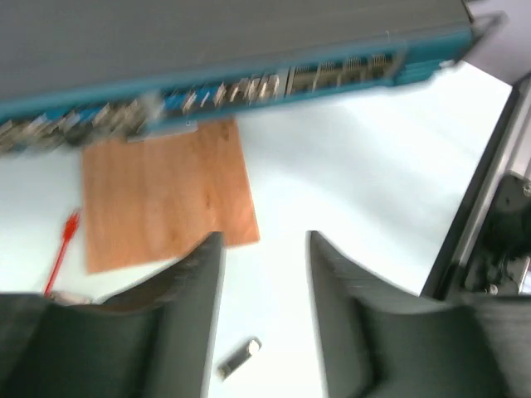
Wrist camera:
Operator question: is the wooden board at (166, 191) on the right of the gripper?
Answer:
No.
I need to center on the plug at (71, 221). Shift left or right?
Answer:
Left.
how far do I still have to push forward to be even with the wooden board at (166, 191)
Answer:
208 millimetres.
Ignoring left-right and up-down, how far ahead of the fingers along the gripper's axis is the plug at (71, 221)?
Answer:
168 millimetres.
